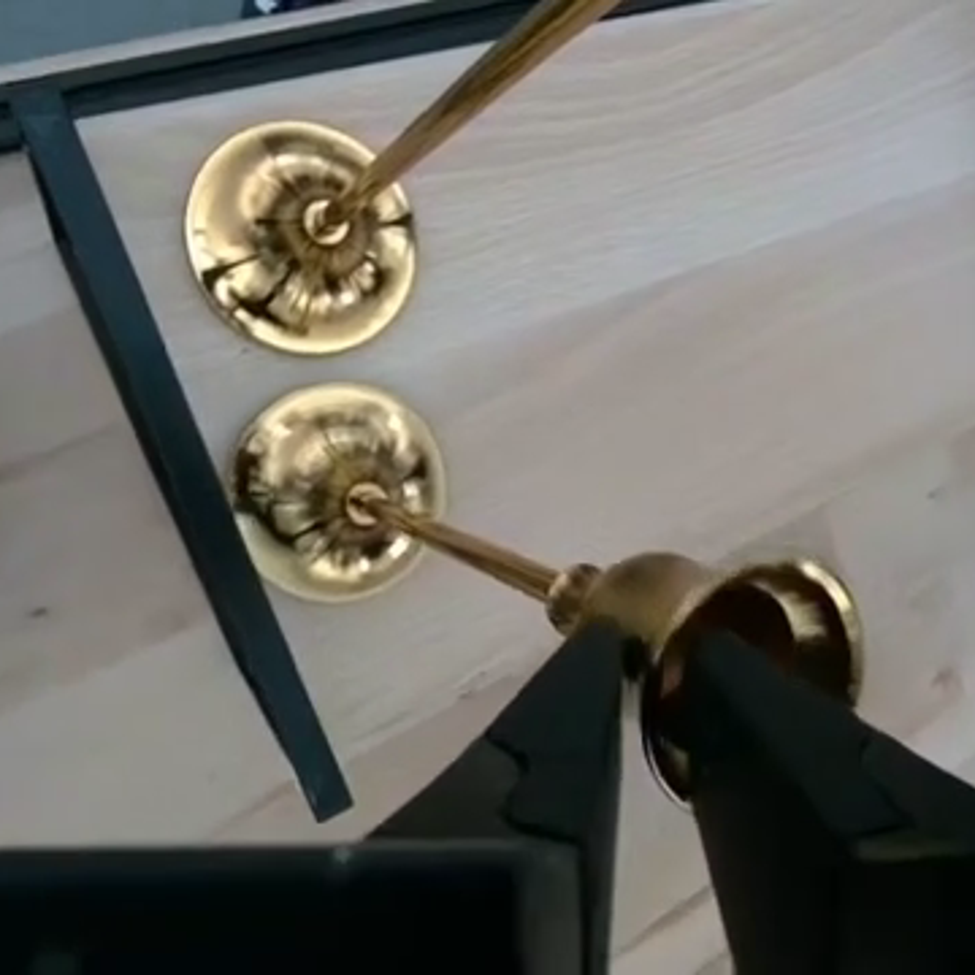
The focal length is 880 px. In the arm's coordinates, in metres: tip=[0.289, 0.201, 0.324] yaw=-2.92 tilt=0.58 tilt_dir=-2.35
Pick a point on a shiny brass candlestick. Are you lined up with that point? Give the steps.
Shiny brass candlestick: pixel (334, 472)
Going straight down, the gripper lands at: (321, 539)
Gap right in the picture ≈ 0.003 m
Gap up in the picture ≈ 0.020 m
Picture right, in the arm's axes = (cos(yaw), sin(yaw)) = (cos(-2.92), sin(-2.92)) = (-0.976, -0.220)
Picture up, in the arm's axes = (-sin(yaw), cos(yaw)) = (0.220, -0.976)
Move = gap right × picture right + gap up × picture up = 0.003 × (-0.976, -0.220) + 0.020 × (0.220, -0.976) = (0.001, -0.020) m
Goal = tip + move = (0.289, 0.201) + (0.001, -0.020) = (0.290, 0.181) m
Distance to move = √(0.001² + (-0.020)²) = 0.02002 m
Lined up (within 0.02 m)? 0.02002 ≥ 0.02, so no
